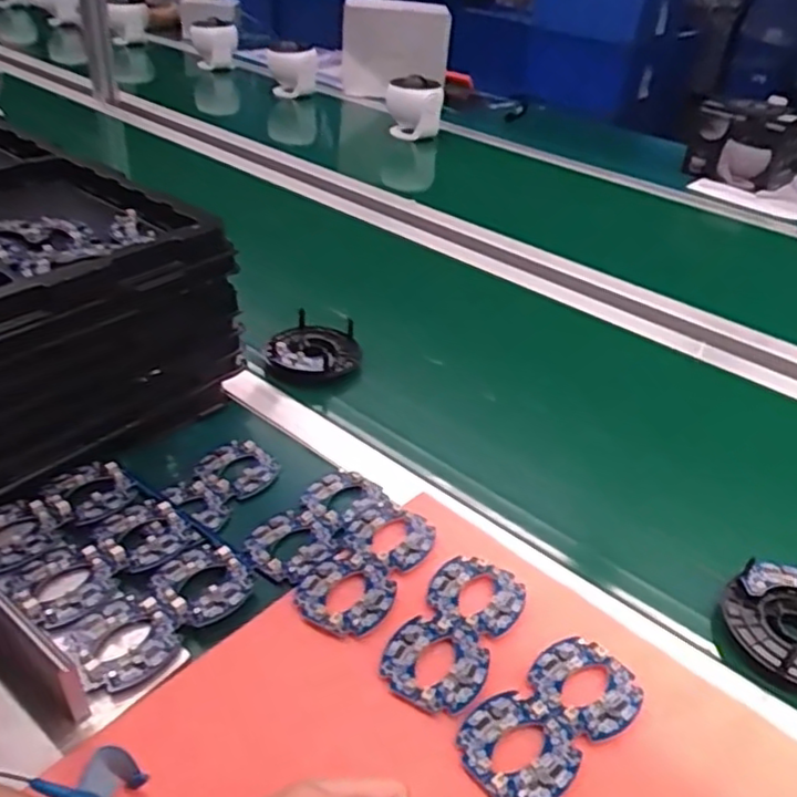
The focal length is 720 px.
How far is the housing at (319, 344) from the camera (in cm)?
77.7
